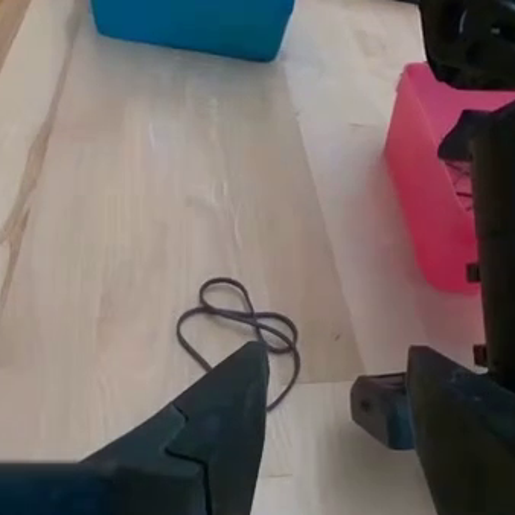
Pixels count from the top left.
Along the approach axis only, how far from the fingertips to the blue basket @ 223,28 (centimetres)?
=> 39.9 cm
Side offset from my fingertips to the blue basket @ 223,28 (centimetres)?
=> 7.7 cm left
